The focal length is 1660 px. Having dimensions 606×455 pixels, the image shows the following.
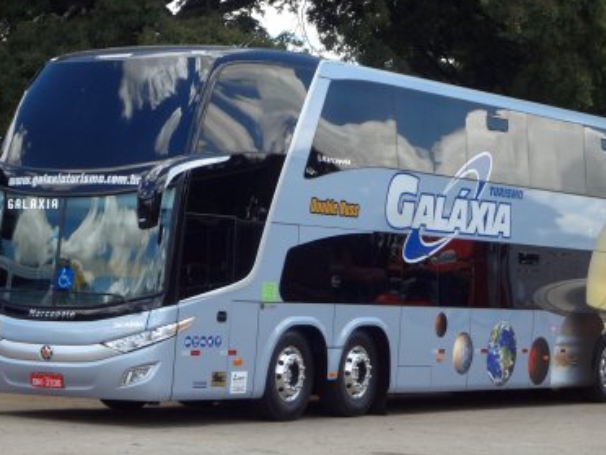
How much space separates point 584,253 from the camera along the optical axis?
2550 centimetres

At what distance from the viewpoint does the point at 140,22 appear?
2663cm

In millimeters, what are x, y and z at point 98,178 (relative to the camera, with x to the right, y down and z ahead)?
(-2270, -542, 18433)

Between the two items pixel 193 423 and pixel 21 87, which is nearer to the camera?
pixel 193 423

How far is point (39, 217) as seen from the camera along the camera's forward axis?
18719mm

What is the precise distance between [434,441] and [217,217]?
3.47 meters

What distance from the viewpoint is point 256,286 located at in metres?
19.2

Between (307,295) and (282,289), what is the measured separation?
0.48 meters

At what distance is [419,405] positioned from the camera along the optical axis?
2508 centimetres

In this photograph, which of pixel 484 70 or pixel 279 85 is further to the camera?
pixel 484 70

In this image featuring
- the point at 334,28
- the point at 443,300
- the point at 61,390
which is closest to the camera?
the point at 61,390

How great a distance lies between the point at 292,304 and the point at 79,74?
145 inches

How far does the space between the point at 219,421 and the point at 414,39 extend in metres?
12.3

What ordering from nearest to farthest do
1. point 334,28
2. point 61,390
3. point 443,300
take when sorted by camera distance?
point 61,390, point 443,300, point 334,28

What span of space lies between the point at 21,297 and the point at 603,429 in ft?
24.7

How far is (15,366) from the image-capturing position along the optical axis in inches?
724

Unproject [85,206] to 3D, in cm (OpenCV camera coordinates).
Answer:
(-242, -24, 1845)

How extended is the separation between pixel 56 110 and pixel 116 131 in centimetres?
91

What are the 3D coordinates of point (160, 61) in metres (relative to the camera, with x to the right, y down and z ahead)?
(-1.61, -1.88, 18.76)

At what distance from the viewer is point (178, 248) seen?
18.1 m

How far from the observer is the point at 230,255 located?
18.8m

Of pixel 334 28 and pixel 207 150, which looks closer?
pixel 207 150

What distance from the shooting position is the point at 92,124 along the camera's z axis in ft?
61.8
